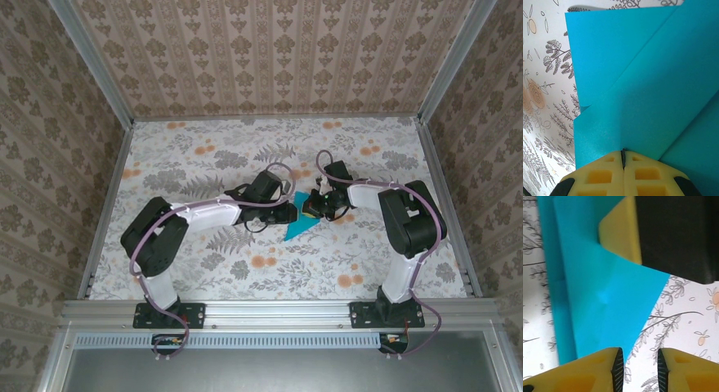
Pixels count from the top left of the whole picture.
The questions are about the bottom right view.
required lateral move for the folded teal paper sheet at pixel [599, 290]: left
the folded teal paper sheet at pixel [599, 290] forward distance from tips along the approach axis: 5.8 centimetres
